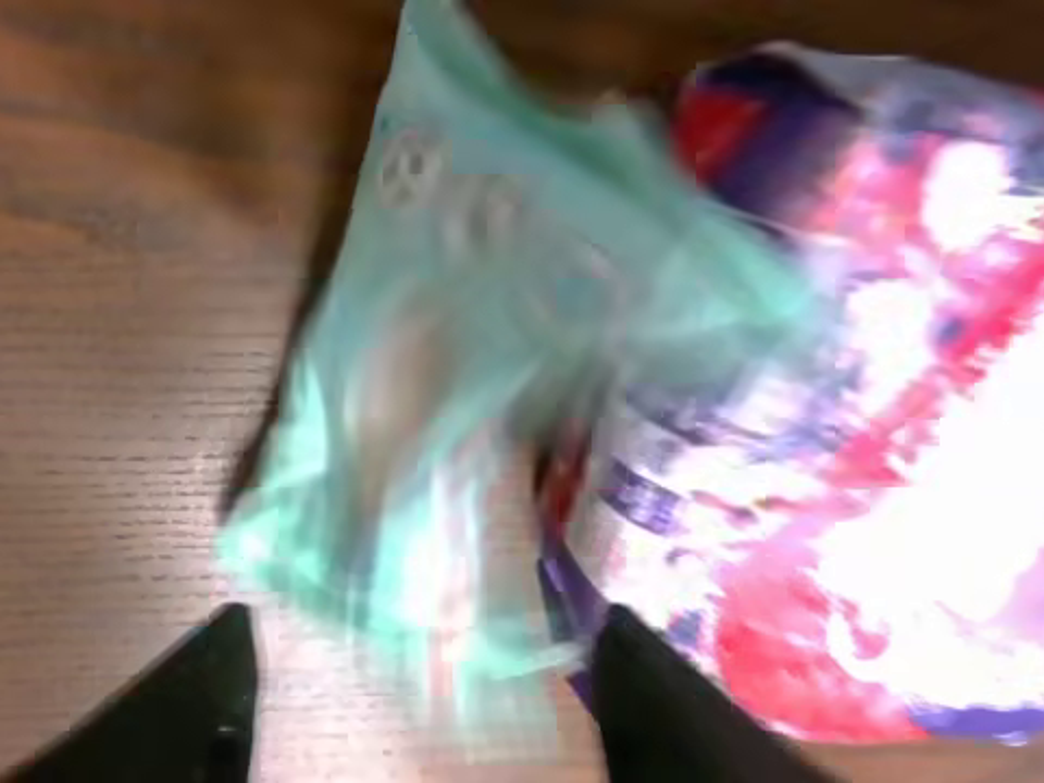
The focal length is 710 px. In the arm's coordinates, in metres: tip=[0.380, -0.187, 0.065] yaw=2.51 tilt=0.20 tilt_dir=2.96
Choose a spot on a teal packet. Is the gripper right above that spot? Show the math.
Teal packet: pixel (544, 268)
Going straight down, the gripper lands at: (359, 424)
Offset right in the image ≈ 0.022 m
Offset up in the image ≈ 0.046 m
Image right, in the arm's axes = (cos(yaw), sin(yaw)) = (cos(2.51), sin(2.51)) = (-0.807, 0.590)
Image up, in the arm's axes = (-sin(yaw), cos(yaw)) = (-0.590, -0.807)
Move = offset right × image right + offset up × image up = 0.022 × (-0.807, 0.590) + 0.046 × (-0.590, -0.807) = (-0.045, -0.024) m
Goal = tip + move = (0.380, -0.187) + (-0.045, -0.024) = (0.335, -0.211) m
Distance to move = √((-0.045)² + (-0.024)²) = 0.051 m
Lined up (within 0.02 m)? 0.051 ≥ 0.02, so no
